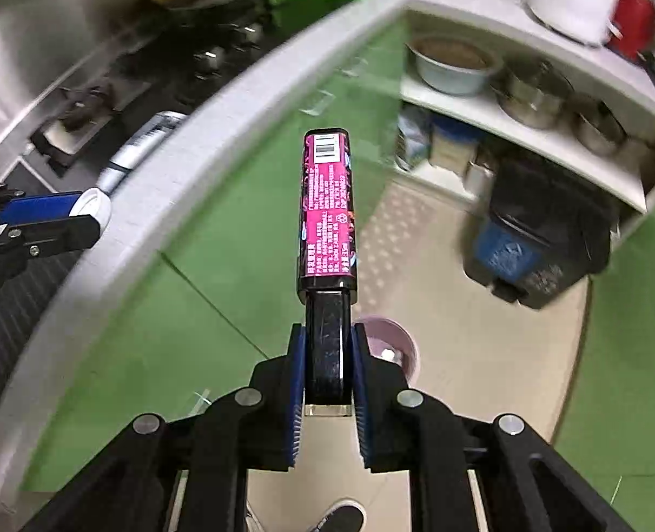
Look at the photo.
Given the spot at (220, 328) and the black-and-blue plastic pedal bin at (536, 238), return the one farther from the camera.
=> black-and-blue plastic pedal bin at (536, 238)
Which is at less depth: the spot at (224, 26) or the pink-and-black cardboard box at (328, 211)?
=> pink-and-black cardboard box at (328, 211)
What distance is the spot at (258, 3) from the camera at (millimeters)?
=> 587
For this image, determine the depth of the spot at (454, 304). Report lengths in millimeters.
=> 1054
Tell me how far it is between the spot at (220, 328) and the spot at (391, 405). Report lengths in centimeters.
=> 53.0
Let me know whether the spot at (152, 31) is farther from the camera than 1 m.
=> No.
